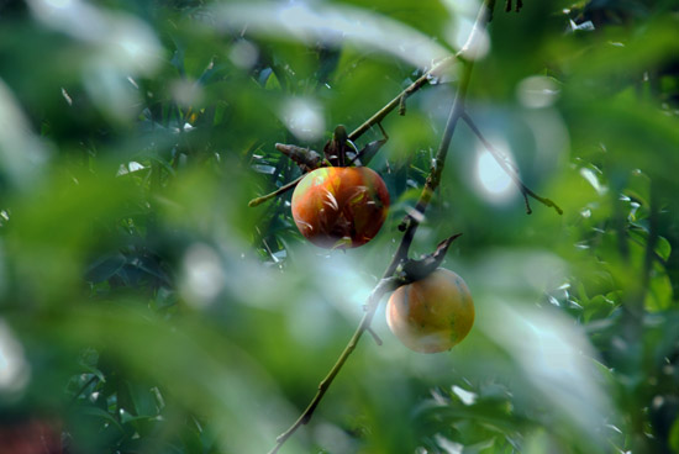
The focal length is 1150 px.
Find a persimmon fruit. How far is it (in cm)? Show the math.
Location: (340, 206)
Edges: (293, 214), (388, 199)
Span in the image = √((388 − 293)² + (214 − 199)²) = 96 px
True span ≈ 4.7 cm
Depth = focal length × true span / span in the image = 1150 × 4.7 / 96 = 56.3 cm
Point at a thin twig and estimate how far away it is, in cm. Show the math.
Location: (403, 96)
Edges: (349, 140), (459, 52)
Span in the image = √((459 − 349)² + (140 − 52)²) = 141 px
True span ≈ 6.1 cm
Depth = focal length × true span / span in the image = 1150 × 6.1 / 141 = 49.8 cm
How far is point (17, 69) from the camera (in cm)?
29.6
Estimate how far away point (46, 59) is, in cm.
29.4
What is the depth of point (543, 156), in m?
0.332
